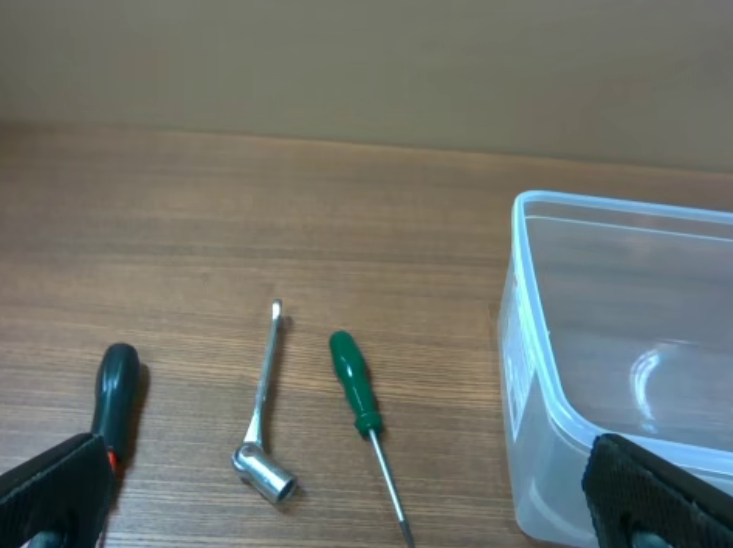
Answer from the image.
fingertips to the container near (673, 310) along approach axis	9 in
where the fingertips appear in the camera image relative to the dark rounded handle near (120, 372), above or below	below
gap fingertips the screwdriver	9 in
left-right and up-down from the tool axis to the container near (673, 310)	8 in right and 4 in down
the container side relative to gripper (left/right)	right
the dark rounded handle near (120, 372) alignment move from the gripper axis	5 in left and 4 in down
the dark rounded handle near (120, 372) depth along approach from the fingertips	6 in
